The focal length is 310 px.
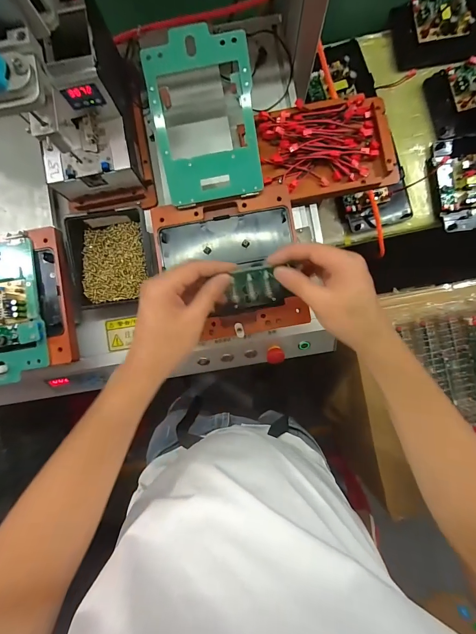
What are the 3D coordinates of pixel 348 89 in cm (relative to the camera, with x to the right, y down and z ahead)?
(21.9, -45.1, 60.4)

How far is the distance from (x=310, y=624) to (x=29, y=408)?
2.434ft

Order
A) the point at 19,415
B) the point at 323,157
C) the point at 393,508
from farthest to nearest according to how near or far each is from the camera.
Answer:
the point at 19,415, the point at 393,508, the point at 323,157

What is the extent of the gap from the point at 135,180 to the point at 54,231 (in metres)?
0.139

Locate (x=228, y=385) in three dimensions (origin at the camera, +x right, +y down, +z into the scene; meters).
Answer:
(-0.042, 0.314, 1.400)

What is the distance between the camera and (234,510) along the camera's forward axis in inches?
11.91

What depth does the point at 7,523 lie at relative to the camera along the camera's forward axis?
28.7 cm

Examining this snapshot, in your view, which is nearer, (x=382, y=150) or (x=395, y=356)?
(x=395, y=356)

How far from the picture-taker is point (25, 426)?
73.6cm

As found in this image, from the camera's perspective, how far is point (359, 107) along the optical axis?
1.548 ft

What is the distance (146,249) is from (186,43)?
0.847 ft

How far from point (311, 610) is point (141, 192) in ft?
1.734

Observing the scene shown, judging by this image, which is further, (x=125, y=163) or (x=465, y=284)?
(x=465, y=284)

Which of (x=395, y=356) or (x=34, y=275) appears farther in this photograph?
(x=34, y=275)

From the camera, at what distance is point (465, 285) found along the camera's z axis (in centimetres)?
58.2

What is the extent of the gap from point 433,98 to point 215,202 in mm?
554

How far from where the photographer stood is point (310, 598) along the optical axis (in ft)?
0.739

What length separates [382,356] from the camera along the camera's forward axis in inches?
12.57

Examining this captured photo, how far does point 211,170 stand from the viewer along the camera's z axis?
41.4cm

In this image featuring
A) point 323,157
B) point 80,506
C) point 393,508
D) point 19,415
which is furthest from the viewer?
point 19,415

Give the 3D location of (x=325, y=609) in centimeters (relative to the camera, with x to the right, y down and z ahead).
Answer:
(6.2, 20.8, 21.7)

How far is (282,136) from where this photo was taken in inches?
18.61

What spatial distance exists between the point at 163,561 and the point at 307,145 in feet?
1.786
